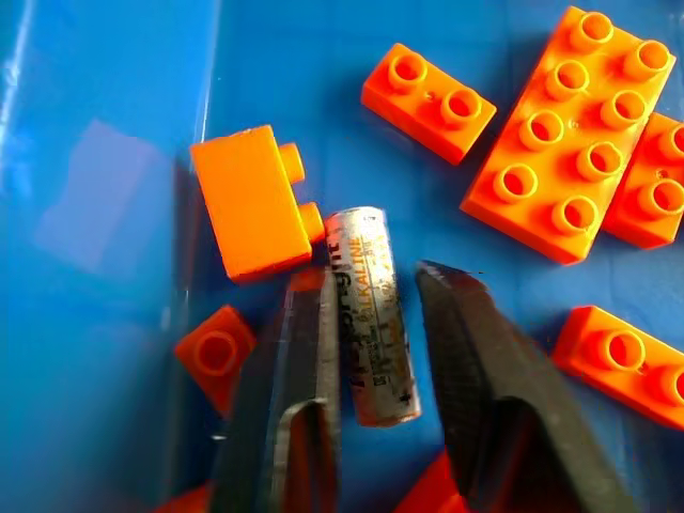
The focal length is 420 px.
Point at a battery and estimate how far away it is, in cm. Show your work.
Location: (371, 314)
Edges: (348, 210), (389, 427)
Size in pixels = √((389 - 348)² + (427 - 210)²) = 221 px
Actual size ≈ 4.9 cm
Distance = focal length × actual size / size in pixels = 420 × 4.9 / 221 = 9.3 cm
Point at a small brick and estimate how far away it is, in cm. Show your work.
Location: (251, 204)
Edges: (209, 216), (292, 190)
Size in pixels = √((292 - 209)² + (216 - 190)²) = 87 px
Actual size ≈ 1.9 cm
Distance = focal length × actual size / size in pixels = 420 × 1.9 / 87 = 9.2 cm
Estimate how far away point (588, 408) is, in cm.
10.3
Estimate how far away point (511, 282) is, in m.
0.109
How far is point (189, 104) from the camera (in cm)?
10.5
